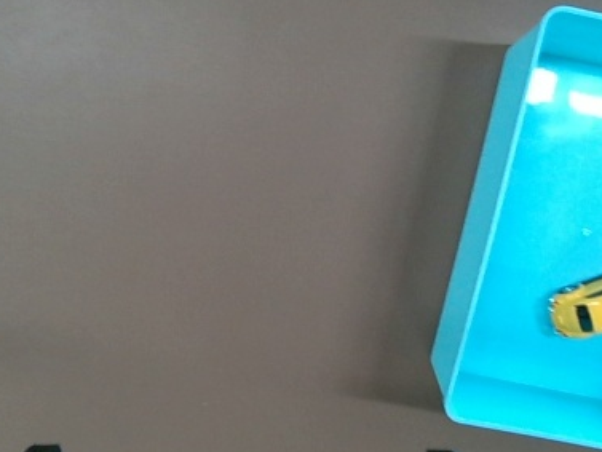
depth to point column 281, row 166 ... 559 mm
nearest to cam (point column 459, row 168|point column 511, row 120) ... Point column 511, row 120
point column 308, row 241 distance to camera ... 567 mm
